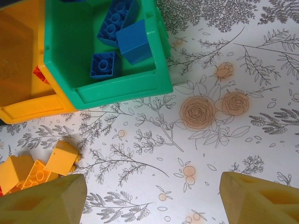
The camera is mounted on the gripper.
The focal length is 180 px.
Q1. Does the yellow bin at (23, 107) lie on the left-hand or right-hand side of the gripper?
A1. Left

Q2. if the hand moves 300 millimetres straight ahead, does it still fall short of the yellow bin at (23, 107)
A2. No

